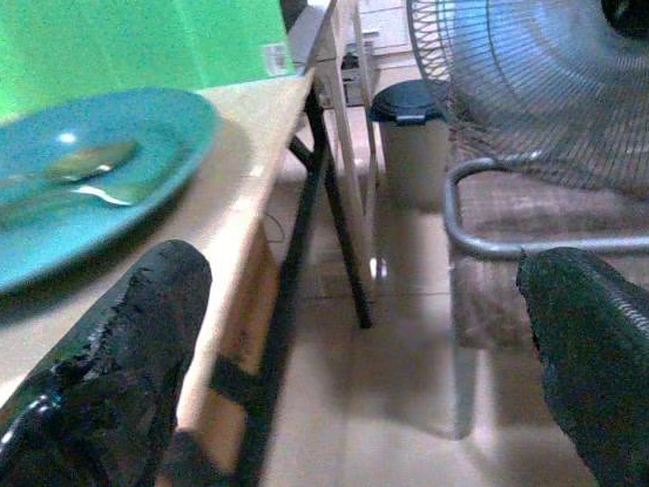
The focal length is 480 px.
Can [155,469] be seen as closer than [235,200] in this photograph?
Yes

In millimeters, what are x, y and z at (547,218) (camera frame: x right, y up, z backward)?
(285, 31, -603)

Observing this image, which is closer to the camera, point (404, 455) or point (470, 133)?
point (470, 133)

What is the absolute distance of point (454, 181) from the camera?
69.4cm

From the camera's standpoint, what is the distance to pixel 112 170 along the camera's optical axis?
314 mm

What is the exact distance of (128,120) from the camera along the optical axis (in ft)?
1.112

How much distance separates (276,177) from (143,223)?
3.20 inches

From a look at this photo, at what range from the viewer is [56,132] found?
1.128 ft

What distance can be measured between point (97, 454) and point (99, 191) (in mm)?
258

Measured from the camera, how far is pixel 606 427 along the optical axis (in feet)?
0.233

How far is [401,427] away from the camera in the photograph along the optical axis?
2.710ft

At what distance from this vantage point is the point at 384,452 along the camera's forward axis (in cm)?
80.2

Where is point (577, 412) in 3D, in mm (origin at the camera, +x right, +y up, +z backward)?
(42, -28, -79)

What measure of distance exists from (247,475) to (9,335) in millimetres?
224

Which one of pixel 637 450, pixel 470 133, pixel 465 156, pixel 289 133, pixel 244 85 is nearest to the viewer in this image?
pixel 637 450

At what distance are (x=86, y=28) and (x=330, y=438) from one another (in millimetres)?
712

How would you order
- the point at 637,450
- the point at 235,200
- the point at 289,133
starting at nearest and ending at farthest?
1. the point at 637,450
2. the point at 235,200
3. the point at 289,133

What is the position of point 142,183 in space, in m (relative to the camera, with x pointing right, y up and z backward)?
(-0.108, 0.035, -0.282)

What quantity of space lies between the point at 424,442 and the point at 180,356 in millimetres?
806

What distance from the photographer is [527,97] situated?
1.601 ft

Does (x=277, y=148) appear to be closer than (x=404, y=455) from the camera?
Yes

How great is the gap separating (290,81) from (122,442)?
0.372 meters

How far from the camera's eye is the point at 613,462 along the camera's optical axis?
0.070 m
